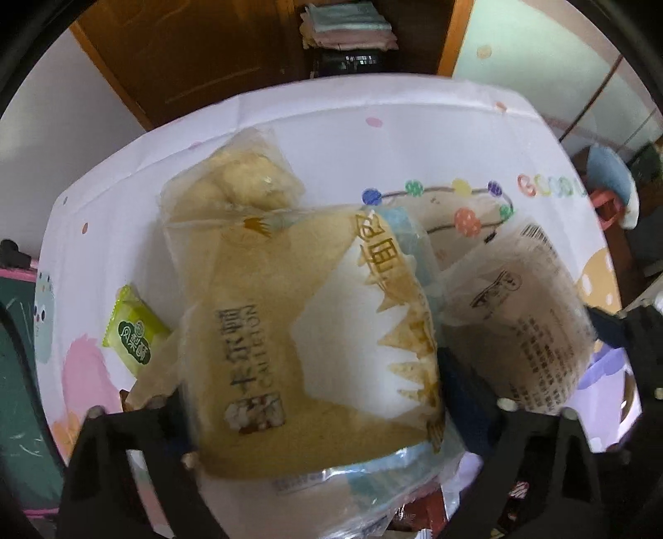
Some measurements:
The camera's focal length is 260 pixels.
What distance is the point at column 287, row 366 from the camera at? 7.9cm.
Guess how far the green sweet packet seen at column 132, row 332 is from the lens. 12.3cm.
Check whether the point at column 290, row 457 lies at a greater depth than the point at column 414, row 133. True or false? False.
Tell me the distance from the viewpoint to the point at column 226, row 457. 6.3cm.
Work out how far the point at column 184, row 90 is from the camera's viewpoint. 83.1cm.
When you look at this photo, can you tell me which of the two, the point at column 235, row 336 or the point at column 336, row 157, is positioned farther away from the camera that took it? The point at column 336, row 157.
